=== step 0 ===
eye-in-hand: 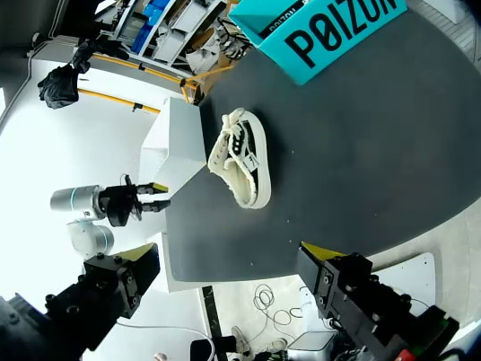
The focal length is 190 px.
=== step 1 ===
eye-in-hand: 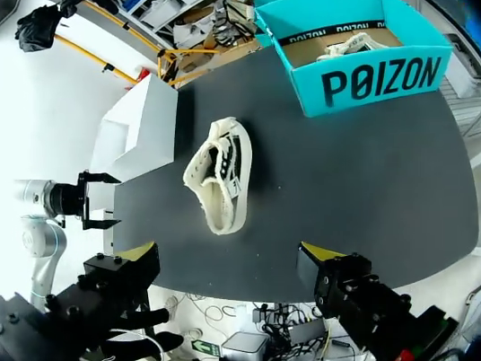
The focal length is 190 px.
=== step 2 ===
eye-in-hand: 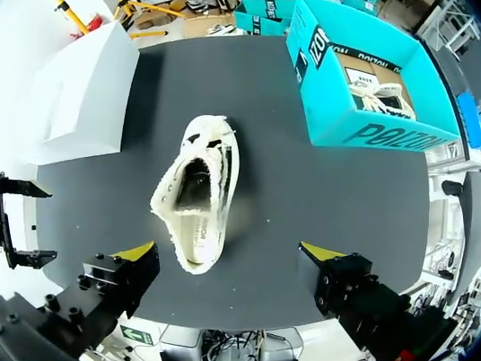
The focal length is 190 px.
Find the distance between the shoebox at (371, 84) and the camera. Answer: ~10.2 inches
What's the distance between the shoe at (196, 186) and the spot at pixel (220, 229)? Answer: ~2.8 inches
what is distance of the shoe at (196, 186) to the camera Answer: ~10.5 inches
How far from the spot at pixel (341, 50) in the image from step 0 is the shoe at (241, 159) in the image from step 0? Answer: ~13.2 inches
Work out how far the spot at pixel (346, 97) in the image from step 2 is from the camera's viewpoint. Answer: ~7.6 inches
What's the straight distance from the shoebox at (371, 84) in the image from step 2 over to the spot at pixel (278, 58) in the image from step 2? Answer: ~8.5 inches
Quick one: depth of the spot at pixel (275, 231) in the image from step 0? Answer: ~15.5 inches
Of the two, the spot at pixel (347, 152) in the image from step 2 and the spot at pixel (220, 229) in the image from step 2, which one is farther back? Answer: The spot at pixel (347, 152) in the image from step 2
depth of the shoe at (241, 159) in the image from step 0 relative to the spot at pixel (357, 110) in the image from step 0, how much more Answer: ~3.9 inches
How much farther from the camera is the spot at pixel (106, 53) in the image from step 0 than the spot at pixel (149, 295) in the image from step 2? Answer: 38.0 inches
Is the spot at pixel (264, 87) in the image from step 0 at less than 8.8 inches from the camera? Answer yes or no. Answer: No
